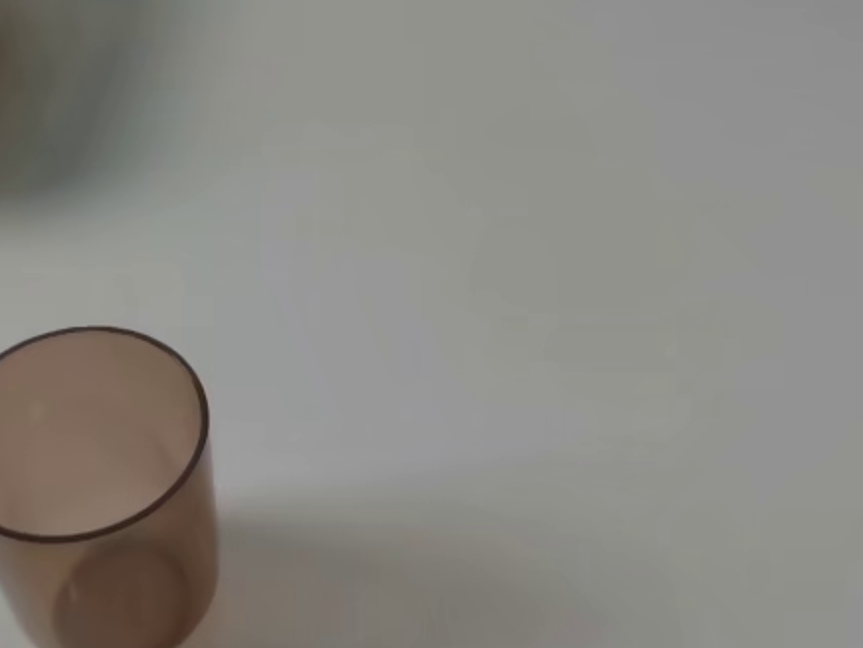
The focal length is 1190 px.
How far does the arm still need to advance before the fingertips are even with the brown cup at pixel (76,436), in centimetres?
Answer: Roughly 22.3 cm ahead of the tips.
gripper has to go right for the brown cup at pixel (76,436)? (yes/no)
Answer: no
